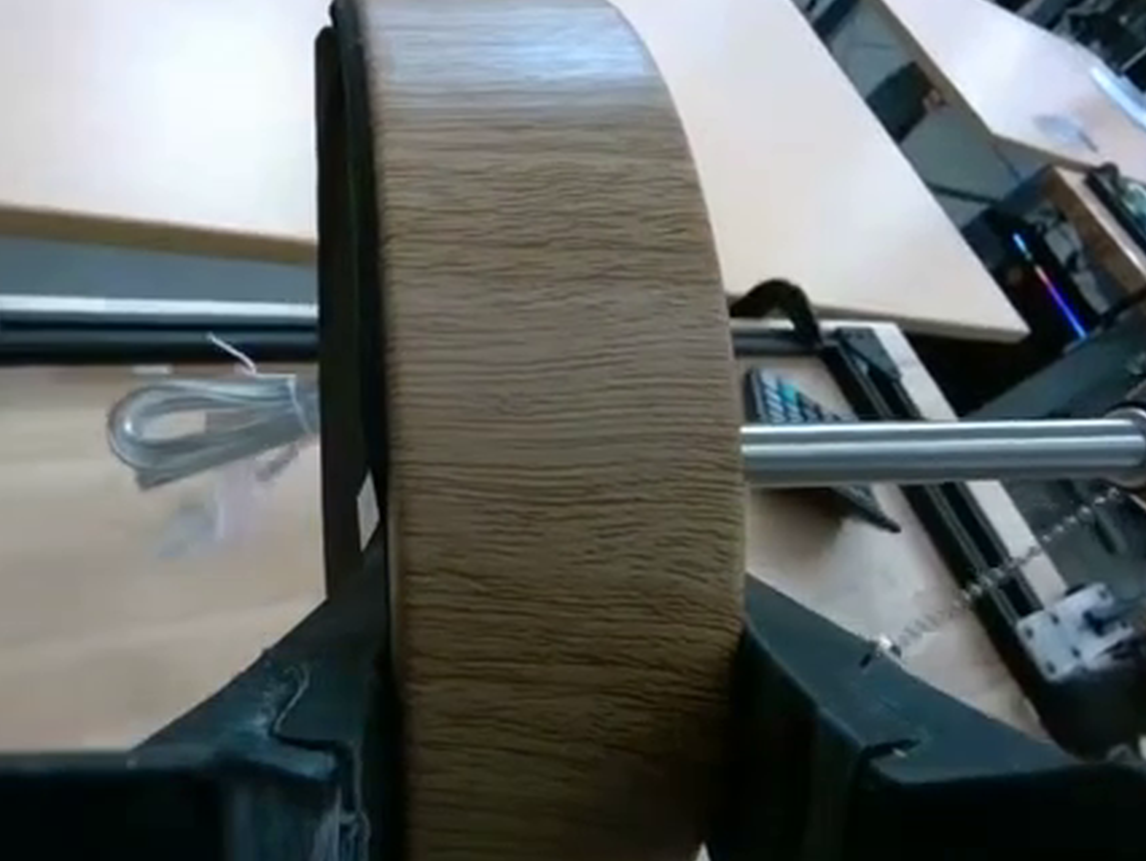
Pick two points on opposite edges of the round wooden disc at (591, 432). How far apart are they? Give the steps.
Actual size ≈ 3.4 cm
Opposite edges: (388, 458), (738, 414)
Size in the image = √((738 − 388)² + (458 − 414)²) = 353 px
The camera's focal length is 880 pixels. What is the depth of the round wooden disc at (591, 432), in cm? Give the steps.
Distance from the camera = focal length × actual size / size in the image = 880 × 3.4 / 353 = 8.5 cm
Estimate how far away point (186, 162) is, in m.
0.591
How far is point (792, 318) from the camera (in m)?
0.816
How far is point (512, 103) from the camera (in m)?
0.092
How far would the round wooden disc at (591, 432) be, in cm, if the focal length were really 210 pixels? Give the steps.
Distance from the camera = focal length × actual size / size in the image = 210 × 3.4 / 353 = 2.0 cm
